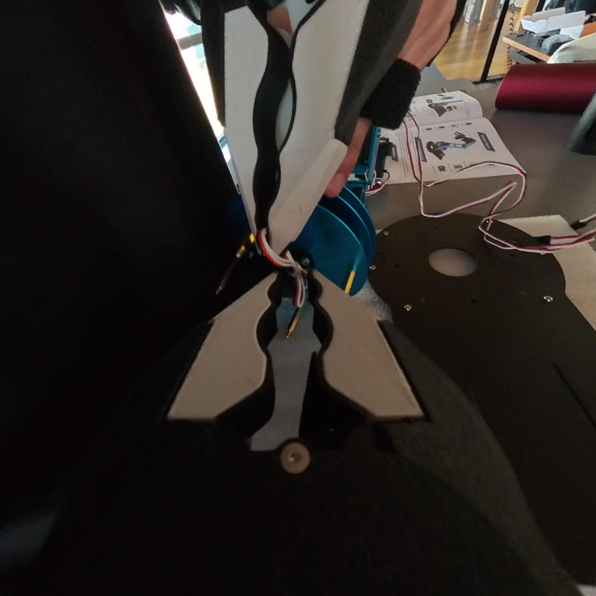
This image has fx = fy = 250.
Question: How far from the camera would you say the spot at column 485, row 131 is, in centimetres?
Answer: The spot at column 485, row 131 sits about 42 centimetres away.

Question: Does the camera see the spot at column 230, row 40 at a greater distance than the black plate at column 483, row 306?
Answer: No.

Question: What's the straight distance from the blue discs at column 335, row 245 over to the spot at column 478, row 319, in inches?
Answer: approx 5 inches

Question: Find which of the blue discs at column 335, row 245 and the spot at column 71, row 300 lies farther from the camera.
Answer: The blue discs at column 335, row 245 is further away.

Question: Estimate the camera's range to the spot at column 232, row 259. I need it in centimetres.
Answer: Around 22 centimetres.

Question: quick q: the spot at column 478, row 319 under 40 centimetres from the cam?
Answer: Yes.

